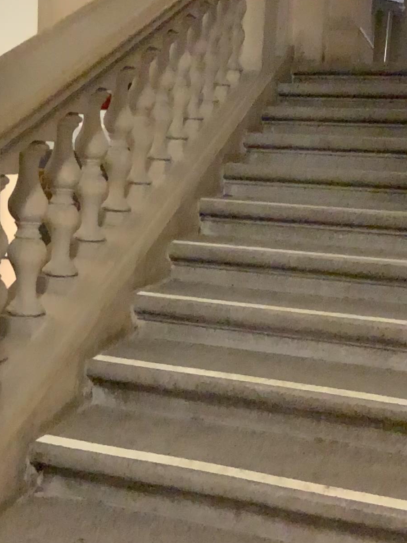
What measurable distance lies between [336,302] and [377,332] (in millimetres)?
204

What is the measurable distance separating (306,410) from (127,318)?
78 cm

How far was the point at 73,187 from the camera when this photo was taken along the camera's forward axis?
2468mm

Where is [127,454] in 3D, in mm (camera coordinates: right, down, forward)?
(-207, 496, 1970)

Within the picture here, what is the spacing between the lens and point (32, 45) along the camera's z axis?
2418mm

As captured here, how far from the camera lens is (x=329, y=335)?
243cm

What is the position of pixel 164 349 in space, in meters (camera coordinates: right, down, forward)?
(-0.13, 0.27, 2.47)

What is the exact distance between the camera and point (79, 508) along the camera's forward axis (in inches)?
78.5

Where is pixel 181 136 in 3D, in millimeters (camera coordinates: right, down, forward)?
(-101, -612, 3267)

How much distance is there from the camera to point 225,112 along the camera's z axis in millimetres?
3699

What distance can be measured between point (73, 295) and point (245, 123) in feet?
6.03

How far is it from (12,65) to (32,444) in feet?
3.75

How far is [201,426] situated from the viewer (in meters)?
2.18

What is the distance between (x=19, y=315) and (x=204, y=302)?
652 millimetres

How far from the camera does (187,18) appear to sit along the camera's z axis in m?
3.16

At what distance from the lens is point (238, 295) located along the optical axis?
263 cm

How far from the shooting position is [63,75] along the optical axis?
2.12m
